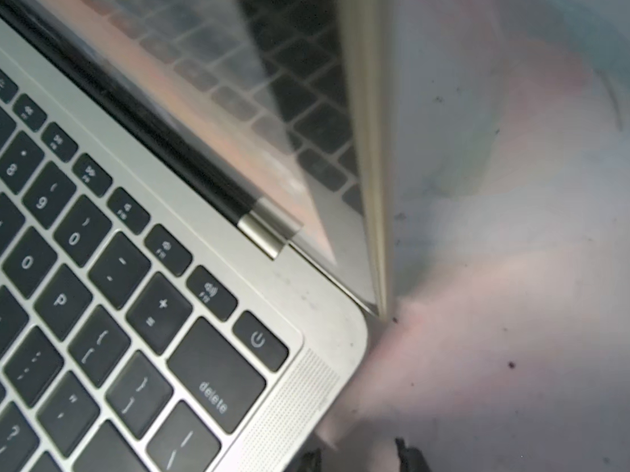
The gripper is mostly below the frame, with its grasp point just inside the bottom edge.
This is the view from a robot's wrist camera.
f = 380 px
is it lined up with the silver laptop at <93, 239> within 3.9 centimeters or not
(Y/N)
N
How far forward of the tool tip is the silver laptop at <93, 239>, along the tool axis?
0.045 meters
